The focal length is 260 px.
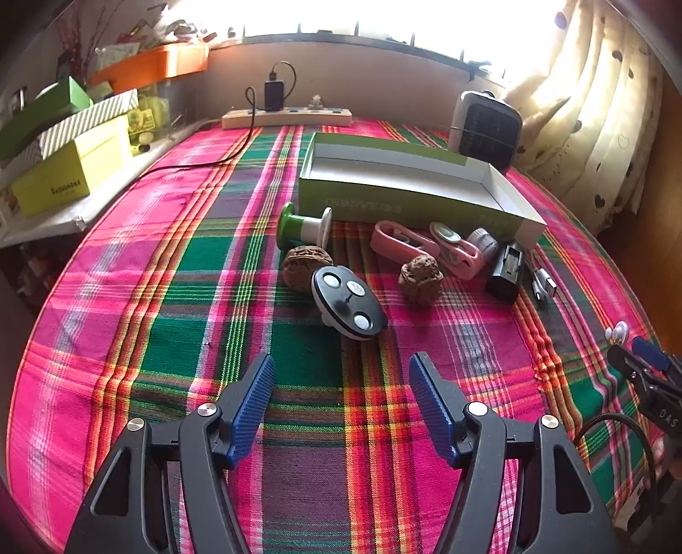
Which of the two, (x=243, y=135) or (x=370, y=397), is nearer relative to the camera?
(x=370, y=397)

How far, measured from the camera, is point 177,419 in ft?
0.319

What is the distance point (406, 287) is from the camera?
0.484 ft

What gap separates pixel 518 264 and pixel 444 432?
0.510ft

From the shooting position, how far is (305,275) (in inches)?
5.73

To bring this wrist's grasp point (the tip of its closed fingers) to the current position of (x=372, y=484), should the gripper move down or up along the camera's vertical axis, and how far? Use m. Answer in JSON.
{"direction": "down", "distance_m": 0.049}

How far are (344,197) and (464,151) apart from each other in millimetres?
286

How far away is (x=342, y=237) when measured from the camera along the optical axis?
0.196m

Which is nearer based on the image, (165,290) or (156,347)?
(156,347)

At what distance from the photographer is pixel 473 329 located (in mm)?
151

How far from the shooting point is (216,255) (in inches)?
6.76

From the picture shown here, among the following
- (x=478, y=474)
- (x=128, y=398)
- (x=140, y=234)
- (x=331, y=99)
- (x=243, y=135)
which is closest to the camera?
(x=478, y=474)

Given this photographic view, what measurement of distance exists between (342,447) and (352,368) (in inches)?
1.60

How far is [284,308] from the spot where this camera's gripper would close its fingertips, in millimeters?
44

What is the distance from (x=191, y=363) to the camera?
118mm

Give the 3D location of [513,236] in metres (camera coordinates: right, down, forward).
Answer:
(0.166, -0.051, 0.210)

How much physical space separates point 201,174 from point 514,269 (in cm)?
33.1

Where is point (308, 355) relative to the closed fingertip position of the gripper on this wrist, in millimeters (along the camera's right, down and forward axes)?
(-16, -1, 0)

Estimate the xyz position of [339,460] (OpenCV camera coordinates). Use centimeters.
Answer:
(-0.1, 7.4, 9.7)

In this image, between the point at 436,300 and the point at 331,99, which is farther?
the point at 331,99

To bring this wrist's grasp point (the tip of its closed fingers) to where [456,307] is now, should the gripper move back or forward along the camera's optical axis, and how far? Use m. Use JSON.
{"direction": "forward", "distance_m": 0.031}

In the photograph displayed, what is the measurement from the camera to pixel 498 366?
0.134 metres

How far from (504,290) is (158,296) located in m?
0.236

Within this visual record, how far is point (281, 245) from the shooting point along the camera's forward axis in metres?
0.166

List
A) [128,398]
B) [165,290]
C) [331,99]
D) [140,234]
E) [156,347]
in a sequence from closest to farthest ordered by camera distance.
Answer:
[128,398]
[156,347]
[165,290]
[140,234]
[331,99]

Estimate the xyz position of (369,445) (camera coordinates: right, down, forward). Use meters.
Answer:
(0.013, 0.070, 0.103)

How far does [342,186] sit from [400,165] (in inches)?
6.49
